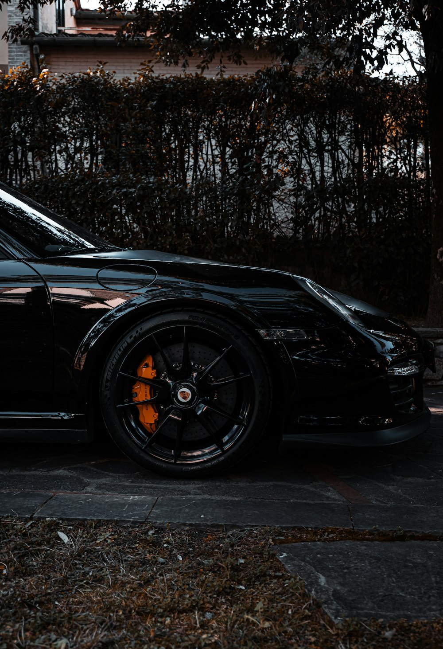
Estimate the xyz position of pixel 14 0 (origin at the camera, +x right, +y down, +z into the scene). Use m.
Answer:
(-4.44, -6.97, 13.03)

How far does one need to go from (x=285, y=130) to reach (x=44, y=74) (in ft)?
9.54

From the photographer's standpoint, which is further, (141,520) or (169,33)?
(169,33)

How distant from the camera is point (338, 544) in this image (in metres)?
2.12

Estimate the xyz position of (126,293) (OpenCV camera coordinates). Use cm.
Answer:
(-43, -14, 276)

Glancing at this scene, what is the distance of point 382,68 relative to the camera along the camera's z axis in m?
5.61

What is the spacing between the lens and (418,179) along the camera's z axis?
7090 mm

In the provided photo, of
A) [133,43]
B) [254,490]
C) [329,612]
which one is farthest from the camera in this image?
[133,43]

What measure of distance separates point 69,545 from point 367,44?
5.18 metres

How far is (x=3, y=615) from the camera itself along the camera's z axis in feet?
5.37

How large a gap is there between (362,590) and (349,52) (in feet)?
16.9

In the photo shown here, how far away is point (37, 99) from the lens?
704 cm

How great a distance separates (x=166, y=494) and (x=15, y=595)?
939 millimetres

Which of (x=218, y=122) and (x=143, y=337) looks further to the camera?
(x=218, y=122)

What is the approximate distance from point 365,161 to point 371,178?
0.52m

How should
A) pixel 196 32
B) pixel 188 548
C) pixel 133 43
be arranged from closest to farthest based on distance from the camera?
1. pixel 188 548
2. pixel 196 32
3. pixel 133 43

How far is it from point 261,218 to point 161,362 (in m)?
4.51

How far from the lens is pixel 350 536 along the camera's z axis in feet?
7.27

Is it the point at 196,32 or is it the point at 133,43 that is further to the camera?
the point at 133,43

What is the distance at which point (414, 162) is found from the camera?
283 inches

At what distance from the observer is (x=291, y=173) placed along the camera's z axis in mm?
7223

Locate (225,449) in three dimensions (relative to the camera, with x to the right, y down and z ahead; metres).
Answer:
(0.02, 0.57, 2.75)

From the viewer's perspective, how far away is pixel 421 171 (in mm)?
7188
